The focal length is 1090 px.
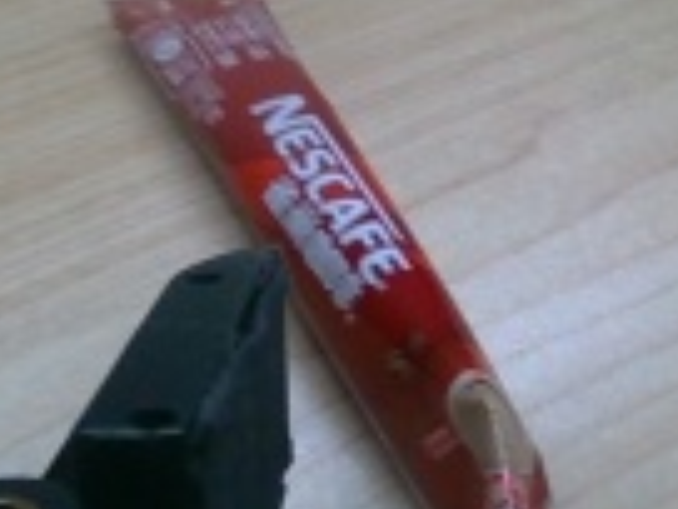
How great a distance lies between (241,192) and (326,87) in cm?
3.6

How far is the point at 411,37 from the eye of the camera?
0.644ft

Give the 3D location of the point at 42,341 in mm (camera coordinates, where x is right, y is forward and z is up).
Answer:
(-40, 149, -12)

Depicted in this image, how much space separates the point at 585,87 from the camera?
19.4 centimetres

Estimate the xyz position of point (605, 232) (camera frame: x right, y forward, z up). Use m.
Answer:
(0.043, 0.173, 0.004)

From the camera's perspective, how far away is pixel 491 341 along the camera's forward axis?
157 mm

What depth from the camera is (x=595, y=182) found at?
0.180m

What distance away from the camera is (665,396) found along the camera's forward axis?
0.509 feet

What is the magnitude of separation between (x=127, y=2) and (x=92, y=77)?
0.046ft

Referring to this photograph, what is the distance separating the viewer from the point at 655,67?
0.654 ft

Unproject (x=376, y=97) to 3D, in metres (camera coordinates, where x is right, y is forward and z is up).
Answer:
(0.007, 0.185, 0.027)

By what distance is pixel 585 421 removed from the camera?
0.151 meters

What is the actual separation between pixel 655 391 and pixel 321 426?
50mm

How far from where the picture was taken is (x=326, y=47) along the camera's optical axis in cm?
19.2

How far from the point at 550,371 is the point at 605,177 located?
0.137 ft

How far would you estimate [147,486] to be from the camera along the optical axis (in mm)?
72
